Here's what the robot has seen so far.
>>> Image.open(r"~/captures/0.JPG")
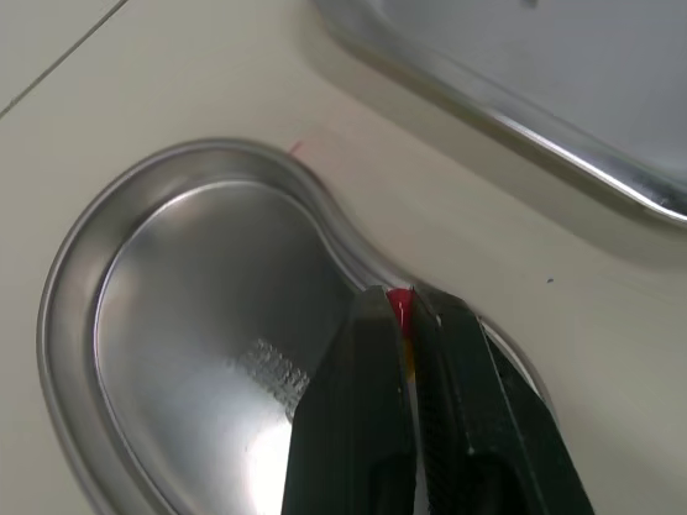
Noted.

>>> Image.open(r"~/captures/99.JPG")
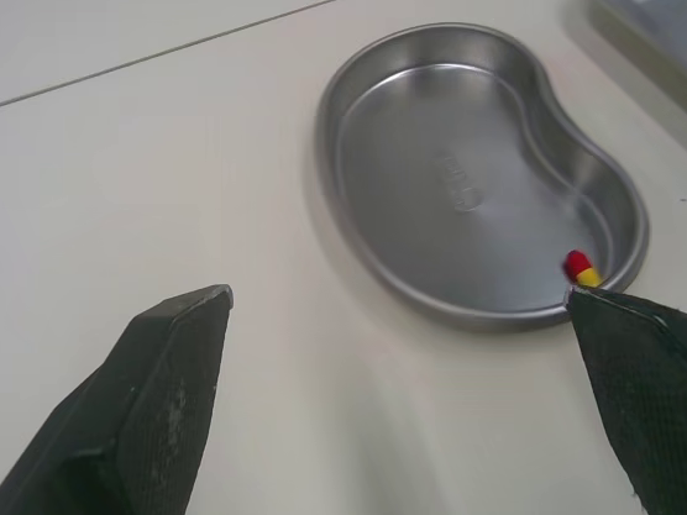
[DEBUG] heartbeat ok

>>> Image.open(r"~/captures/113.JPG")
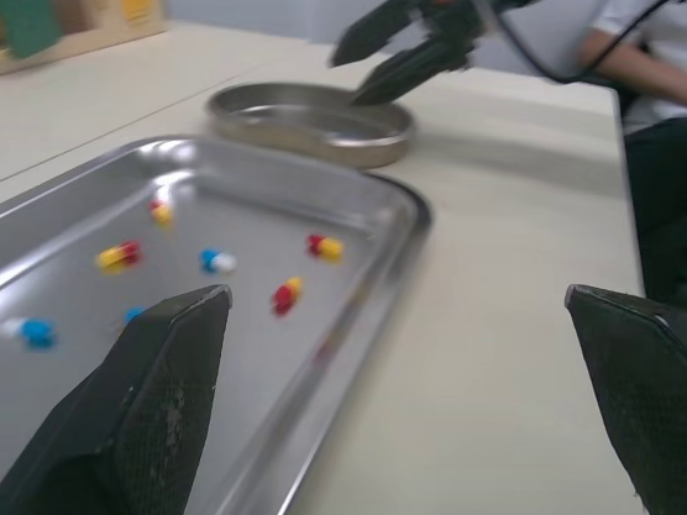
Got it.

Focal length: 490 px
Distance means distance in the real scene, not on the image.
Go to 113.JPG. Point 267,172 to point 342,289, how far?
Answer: The distance separating point 267,172 and point 342,289 is roughly 4.3 inches.
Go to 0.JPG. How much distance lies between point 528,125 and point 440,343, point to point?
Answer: The segment joining point 528,125 and point 440,343 has a length of 4.3 inches.
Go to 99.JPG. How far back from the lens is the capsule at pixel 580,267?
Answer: Measured from the camera, the capsule at pixel 580,267 is 7.2 inches away.
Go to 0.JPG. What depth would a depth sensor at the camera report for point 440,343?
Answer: Point 440,343 sits 2.8 inches from the camera.
